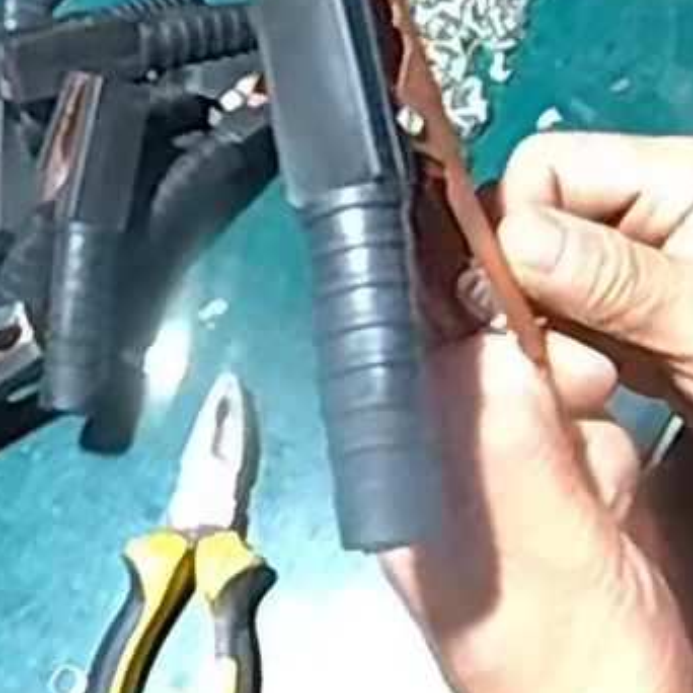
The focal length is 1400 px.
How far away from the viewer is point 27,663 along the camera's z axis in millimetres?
577

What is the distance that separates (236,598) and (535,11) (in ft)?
1.03

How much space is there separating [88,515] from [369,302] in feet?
1.09

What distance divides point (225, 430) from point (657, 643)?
0.30 metres

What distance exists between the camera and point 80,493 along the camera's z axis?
60.6cm

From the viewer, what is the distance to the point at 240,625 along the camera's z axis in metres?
0.55

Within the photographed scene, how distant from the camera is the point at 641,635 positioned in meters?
0.32

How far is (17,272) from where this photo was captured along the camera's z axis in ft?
1.96

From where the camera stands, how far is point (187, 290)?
62.9 centimetres

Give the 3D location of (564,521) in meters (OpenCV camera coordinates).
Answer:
(0.050, 0.040, 0.319)

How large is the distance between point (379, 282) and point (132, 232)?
0.30 m

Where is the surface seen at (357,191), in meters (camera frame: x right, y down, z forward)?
(0.002, -0.033, 0.300)

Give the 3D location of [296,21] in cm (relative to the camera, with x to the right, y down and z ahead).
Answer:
(-1.1, -7.2, 30.7)

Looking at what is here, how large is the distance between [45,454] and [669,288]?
349 mm

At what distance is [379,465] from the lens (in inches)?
11.58

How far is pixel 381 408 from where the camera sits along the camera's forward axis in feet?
0.97

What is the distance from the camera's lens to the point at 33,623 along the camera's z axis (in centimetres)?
58.4
